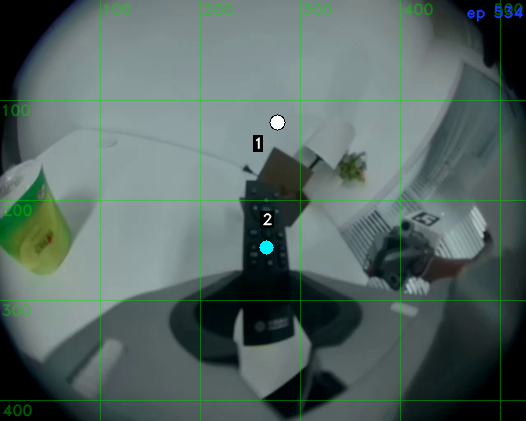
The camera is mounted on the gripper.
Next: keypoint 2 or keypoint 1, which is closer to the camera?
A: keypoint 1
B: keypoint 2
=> B: keypoint 2
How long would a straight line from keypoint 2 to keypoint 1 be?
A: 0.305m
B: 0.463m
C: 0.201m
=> B: 0.463m
